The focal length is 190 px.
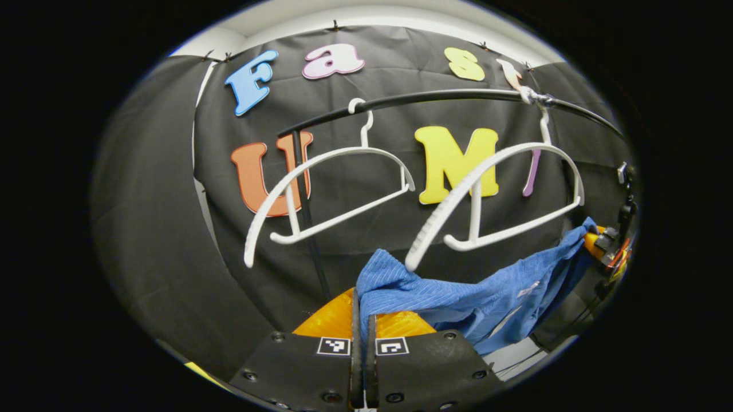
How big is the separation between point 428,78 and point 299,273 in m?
0.905

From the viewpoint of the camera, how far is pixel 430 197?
55.0 centimetres

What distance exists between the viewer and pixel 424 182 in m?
0.539

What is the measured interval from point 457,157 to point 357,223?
406 millimetres

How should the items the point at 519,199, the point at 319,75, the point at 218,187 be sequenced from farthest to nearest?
the point at 519,199
the point at 218,187
the point at 319,75

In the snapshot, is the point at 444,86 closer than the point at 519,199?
Yes

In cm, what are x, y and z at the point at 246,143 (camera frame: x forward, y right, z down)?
(45.9, -38.2, -24.5)

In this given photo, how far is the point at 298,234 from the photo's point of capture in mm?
165

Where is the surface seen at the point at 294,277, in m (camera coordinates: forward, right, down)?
(0.607, -0.268, 0.284)

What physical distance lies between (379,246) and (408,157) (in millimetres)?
332

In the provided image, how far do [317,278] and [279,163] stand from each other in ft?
1.528

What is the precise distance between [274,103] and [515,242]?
1163mm

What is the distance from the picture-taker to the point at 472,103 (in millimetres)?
464

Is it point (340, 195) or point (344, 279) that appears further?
point (344, 279)

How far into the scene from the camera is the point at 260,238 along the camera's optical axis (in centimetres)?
54.2

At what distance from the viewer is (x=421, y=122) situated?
480mm

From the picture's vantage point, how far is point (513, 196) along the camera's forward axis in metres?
0.582

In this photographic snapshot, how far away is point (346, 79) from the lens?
430mm

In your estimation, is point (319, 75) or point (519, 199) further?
point (519, 199)

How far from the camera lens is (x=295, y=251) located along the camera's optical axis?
56.8 centimetres

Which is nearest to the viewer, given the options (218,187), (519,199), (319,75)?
(319,75)

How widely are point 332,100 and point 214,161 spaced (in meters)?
0.462

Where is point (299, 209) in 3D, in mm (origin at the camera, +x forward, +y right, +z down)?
(497, -188, -2)
